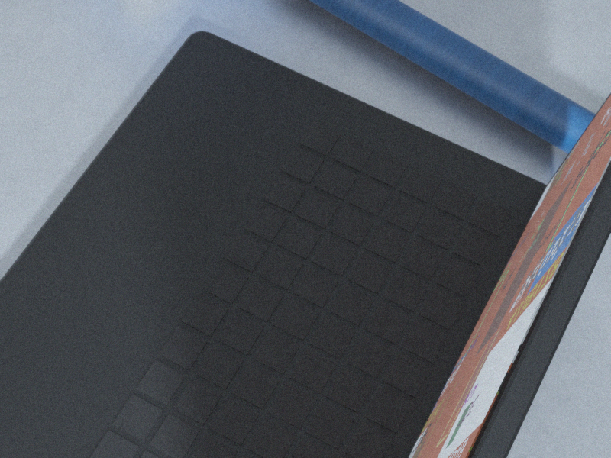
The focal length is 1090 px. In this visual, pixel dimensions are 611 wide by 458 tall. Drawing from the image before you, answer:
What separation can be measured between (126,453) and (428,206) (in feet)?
0.618

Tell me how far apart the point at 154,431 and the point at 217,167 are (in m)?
0.140

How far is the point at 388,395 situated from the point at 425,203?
0.104 metres

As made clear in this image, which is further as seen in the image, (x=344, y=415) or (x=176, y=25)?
(x=176, y=25)

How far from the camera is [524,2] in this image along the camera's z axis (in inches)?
24.47

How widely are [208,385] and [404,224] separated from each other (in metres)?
0.125

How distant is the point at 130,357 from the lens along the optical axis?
49.4 cm

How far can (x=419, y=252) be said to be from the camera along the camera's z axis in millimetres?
525

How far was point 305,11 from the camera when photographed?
24.15 inches

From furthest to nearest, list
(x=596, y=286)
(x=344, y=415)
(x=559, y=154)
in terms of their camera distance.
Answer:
(x=559, y=154) > (x=596, y=286) > (x=344, y=415)

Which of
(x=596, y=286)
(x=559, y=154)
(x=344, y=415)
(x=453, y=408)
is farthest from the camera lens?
(x=559, y=154)

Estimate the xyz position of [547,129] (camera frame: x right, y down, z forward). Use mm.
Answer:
(124, -51, 557)

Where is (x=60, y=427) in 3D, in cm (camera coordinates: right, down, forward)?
(-10.7, 8.7, 47.7)

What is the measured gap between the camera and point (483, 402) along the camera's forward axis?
0.315 meters

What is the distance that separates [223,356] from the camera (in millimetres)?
495

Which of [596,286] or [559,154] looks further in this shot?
[559,154]

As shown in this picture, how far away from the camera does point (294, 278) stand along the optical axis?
51.6 centimetres

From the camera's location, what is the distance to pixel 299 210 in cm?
53.4

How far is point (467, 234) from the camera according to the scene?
0.530 m

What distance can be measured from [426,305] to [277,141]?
0.116 m

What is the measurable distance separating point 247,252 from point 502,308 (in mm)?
150

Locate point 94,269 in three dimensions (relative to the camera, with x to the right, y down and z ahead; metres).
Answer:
(-0.100, 0.019, 0.516)
